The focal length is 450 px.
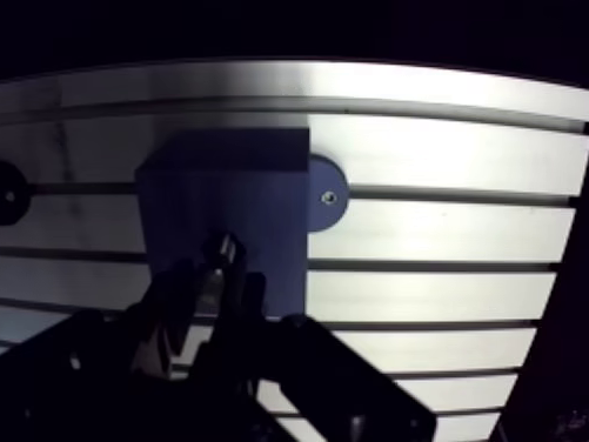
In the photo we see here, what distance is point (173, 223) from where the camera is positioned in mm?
193

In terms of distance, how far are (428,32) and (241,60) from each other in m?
1.021

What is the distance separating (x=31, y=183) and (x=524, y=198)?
1.065 ft

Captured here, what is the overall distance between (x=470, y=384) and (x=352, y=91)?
24.9 cm

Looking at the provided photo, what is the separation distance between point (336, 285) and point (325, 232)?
0.040 metres

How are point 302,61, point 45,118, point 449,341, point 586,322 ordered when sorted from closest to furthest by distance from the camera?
point 302,61
point 45,118
point 449,341
point 586,322

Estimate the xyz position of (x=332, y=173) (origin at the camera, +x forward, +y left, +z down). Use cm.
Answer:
(24.1, -2.0, -2.6)

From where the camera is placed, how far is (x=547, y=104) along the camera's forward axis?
22.6cm

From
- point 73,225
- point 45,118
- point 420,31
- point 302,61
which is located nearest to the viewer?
point 302,61

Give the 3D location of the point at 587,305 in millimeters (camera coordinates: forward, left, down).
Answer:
(1456, -1135, 318)

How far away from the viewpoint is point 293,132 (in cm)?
23.3

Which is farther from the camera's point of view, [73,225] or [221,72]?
[73,225]

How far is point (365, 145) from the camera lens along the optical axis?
0.245m

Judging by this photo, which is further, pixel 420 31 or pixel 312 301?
pixel 420 31

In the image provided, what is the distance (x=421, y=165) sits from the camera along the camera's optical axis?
0.248 meters

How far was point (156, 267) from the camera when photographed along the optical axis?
0.203 metres

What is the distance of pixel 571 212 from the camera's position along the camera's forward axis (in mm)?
257

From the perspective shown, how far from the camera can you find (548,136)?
235 mm

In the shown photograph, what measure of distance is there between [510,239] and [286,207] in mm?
164

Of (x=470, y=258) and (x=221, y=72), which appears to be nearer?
(x=221, y=72)

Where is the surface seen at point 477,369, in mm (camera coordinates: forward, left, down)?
(327, -148, 119)

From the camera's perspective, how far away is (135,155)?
0.831 feet

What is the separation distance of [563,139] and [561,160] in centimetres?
1.4
